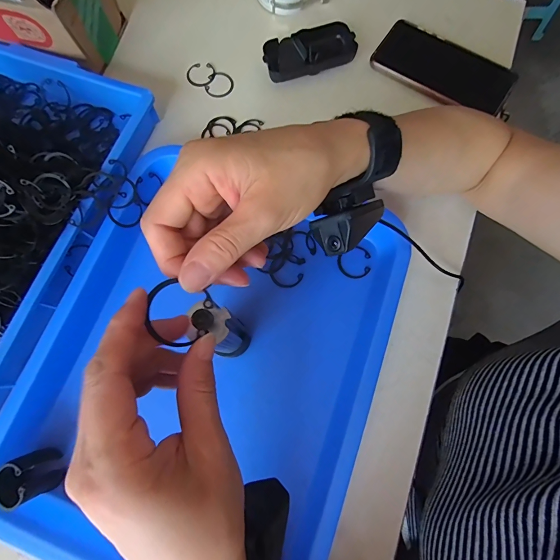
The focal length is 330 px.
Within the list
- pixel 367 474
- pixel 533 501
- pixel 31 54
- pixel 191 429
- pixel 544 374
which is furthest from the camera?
pixel 31 54

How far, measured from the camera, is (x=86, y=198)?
1.080 ft

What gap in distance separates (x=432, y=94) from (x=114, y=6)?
1.366 ft

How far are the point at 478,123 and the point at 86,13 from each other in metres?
0.443

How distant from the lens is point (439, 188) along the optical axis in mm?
304

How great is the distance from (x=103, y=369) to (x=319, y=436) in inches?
9.37

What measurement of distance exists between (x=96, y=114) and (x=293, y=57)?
0.828 feet

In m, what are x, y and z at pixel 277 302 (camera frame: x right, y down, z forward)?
(-0.003, 0.023, 0.345)

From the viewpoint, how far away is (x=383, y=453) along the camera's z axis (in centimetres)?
31.1

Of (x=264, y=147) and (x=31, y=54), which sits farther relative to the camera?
(x=31, y=54)

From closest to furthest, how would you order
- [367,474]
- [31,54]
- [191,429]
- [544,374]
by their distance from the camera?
[191,429], [544,374], [367,474], [31,54]

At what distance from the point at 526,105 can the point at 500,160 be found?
4.713 feet

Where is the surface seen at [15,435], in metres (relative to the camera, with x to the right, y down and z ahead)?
(-0.242, 0.142, 0.300)

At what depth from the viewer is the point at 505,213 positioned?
29.6 cm

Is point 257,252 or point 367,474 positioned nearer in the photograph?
point 257,252

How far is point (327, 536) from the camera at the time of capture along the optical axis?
27.2cm

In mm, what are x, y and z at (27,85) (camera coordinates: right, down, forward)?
(-320, -247, 416)

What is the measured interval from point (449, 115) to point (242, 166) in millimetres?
199

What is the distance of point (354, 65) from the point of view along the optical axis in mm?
412

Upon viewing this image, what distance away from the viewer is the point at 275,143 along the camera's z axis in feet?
0.552

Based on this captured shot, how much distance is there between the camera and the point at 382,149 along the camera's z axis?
7.98 inches

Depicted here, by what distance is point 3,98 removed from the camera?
41.0 cm

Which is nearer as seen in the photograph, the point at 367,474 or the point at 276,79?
the point at 367,474
